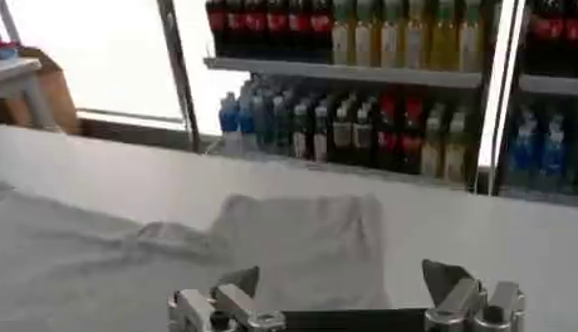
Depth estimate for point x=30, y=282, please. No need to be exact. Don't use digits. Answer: sixteen inches
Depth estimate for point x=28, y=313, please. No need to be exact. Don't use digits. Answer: fifteen inches
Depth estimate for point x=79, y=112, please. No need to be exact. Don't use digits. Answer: one hundred eleven inches
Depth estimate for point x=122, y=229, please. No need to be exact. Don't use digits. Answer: nineteen inches
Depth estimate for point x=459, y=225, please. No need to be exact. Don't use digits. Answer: seventeen inches
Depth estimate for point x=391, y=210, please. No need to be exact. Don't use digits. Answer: eighteen inches
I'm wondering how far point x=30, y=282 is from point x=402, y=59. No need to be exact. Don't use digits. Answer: forty-one inches
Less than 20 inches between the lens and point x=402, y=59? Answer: no
